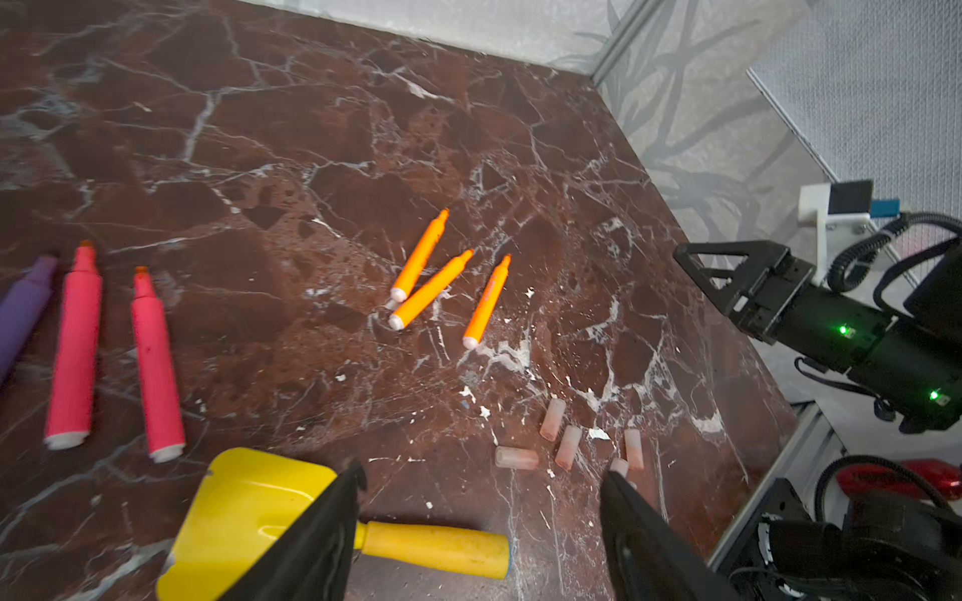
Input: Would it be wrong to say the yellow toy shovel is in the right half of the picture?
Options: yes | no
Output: yes
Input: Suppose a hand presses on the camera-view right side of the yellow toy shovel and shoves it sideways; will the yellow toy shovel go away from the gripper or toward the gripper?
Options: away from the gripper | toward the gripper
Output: away from the gripper
